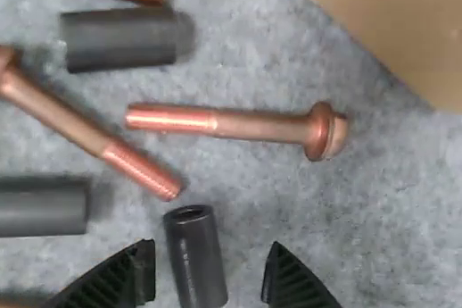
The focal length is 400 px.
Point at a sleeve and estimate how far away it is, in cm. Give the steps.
Position in the image: (194, 258)
Edge pixels: (170, 263), (220, 255)
Span in the image = √((220 - 170)² + (263 - 255)²) = 51 px
Real span ≈ 1.8 cm
Depth = focal length × real span / span in the image = 400 × 1.8 / 51 = 14.1 cm
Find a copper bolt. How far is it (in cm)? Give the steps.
Position in the image: (239, 124)
Edge pixels: (161, 132), (348, 130)
Span in the image = √((348 - 161)² + (132 - 130)²) = 187 px
Real span ≈ 6.5 cm
Depth = focal length × real span / span in the image = 400 × 6.5 / 187 = 13.9 cm
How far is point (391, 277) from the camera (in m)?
0.172
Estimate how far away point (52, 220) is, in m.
0.125
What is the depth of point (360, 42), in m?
0.144
